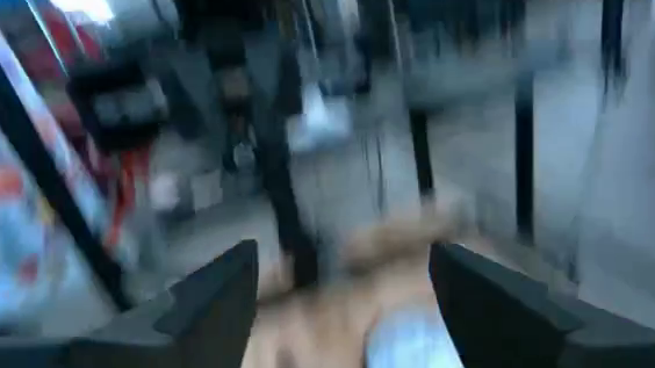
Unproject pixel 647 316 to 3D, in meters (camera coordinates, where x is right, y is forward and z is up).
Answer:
(1.158, 1.389, -0.481)

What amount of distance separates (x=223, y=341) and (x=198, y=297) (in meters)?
0.012

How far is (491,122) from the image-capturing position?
139.70 inches

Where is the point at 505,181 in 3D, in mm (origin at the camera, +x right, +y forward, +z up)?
(1209, 2606, 14)

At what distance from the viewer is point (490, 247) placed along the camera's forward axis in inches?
31.53

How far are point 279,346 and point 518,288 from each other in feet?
2.279

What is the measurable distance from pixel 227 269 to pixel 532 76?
53.45 inches

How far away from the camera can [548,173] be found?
2427 mm

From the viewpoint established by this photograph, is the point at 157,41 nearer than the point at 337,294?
Yes

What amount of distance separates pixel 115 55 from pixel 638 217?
232.2cm

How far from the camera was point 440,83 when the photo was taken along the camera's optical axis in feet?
4.257

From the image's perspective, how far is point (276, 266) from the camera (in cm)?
90.2

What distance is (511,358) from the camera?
0.072 meters

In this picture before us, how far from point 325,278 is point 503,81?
32.92 inches

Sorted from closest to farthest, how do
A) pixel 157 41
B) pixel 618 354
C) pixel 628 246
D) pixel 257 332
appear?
pixel 618 354, pixel 157 41, pixel 257 332, pixel 628 246

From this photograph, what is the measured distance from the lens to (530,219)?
1794 millimetres

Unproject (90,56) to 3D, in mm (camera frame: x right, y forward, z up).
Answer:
(-153, 236, 82)

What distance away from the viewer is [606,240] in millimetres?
1773

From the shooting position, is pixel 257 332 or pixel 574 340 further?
pixel 257 332

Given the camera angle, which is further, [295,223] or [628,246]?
[628,246]

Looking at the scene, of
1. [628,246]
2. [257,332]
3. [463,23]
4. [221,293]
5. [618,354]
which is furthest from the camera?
[628,246]

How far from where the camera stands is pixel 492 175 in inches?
106.62

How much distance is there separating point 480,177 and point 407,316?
2329mm
